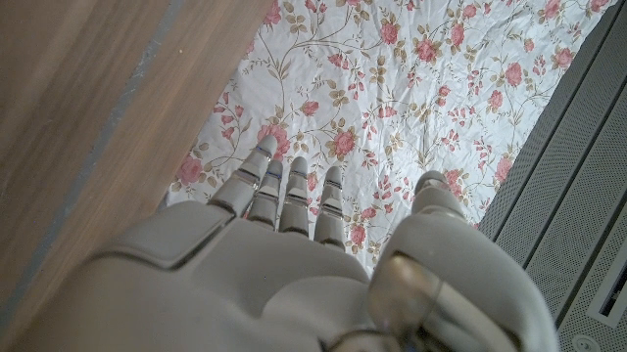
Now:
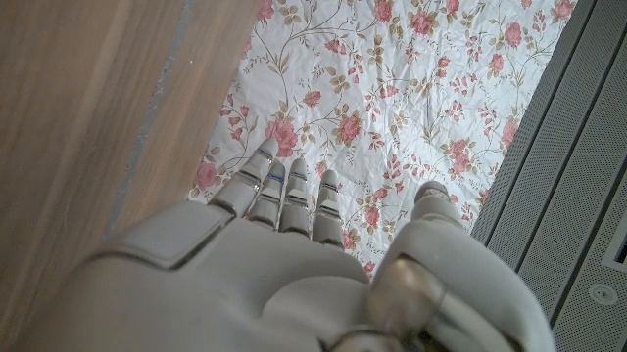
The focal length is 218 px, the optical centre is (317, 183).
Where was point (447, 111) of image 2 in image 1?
[443, 140]
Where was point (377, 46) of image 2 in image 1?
[380, 66]
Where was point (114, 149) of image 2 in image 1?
[75, 127]
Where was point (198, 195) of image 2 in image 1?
[179, 189]
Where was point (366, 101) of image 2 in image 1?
[364, 118]
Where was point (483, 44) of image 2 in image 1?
[484, 79]
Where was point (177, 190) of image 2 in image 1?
[156, 181]
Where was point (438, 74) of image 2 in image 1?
[437, 102]
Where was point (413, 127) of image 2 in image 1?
[408, 151]
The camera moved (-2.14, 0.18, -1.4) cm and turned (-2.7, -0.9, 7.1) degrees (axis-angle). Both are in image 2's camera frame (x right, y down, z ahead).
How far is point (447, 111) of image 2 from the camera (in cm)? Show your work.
Same point in image 1: (443, 140)
Lens distortion: small
Without the rotation = (443, 140) rotated by (2.7, 0.9, -7.1) degrees = (442, 113)
Shift in x = 442 − 447 = -5 px, too small to triangulate
Estimated depth ≈ 63.3 cm
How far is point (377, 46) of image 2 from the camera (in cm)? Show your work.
Same point in image 1: (380, 66)
Lens distortion: small, but non-square pixels can throw off triangulation
Estimated depth ≈ 56.1 cm
